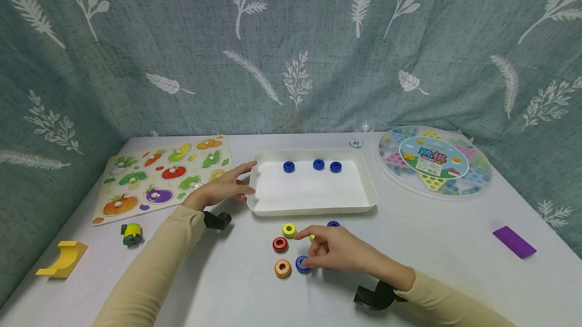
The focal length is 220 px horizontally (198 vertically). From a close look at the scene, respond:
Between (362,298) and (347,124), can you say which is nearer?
(362,298)

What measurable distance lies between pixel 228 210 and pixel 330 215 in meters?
0.22

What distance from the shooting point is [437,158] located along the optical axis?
22.30 inches

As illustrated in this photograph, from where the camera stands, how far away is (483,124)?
61.0cm

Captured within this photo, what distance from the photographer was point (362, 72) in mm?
565

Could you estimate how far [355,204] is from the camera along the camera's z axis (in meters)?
0.48

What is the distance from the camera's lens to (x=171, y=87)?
555 millimetres

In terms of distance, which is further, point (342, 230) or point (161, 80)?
point (161, 80)

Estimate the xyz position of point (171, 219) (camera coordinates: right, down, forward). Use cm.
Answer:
(-19.6, 9.5, 33.9)

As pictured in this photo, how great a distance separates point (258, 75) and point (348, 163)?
1.095 ft

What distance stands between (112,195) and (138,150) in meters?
0.16

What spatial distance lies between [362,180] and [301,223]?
7.61 inches

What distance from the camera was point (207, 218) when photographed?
15.19 inches

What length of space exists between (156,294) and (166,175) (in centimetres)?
32.9

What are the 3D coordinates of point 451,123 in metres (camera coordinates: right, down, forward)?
(0.468, -0.135, 0.674)

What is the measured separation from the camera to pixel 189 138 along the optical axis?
638 mm

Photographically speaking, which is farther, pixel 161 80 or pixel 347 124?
pixel 347 124

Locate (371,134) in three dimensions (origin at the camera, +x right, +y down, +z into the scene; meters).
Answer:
(0.218, -0.094, 0.652)

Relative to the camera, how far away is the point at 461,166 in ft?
1.80

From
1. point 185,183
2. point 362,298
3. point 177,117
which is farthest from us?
point 177,117

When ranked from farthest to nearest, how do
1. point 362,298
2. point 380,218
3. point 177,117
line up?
1. point 177,117
2. point 380,218
3. point 362,298

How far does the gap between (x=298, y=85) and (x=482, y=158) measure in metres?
0.52

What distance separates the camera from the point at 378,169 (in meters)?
0.55
